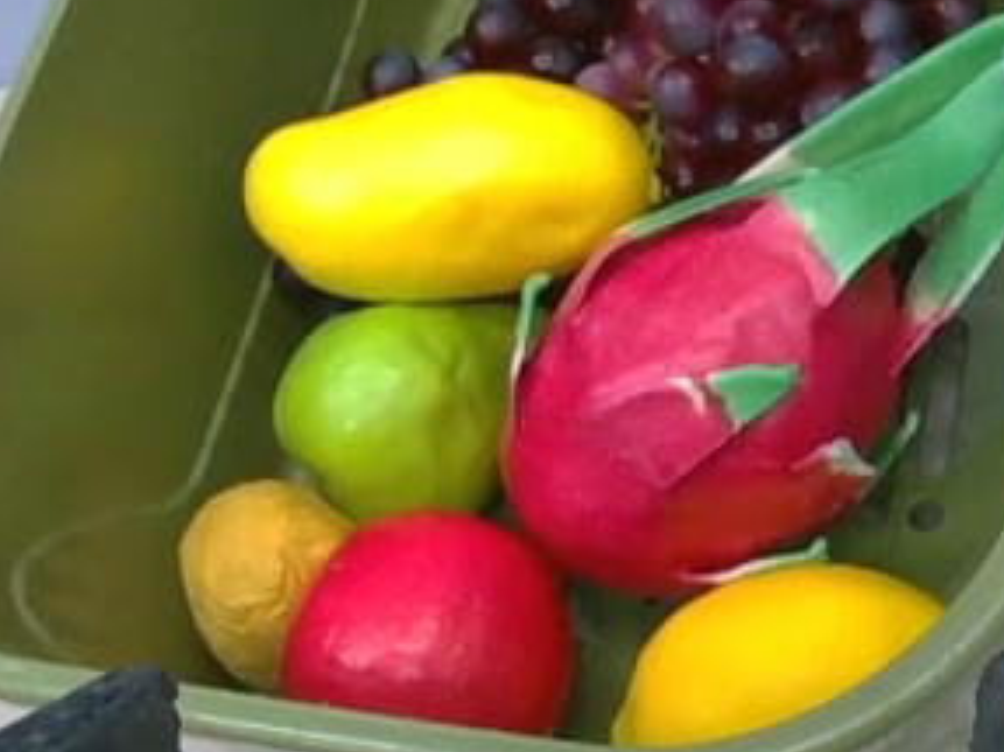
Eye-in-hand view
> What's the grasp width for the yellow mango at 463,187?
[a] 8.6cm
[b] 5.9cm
b
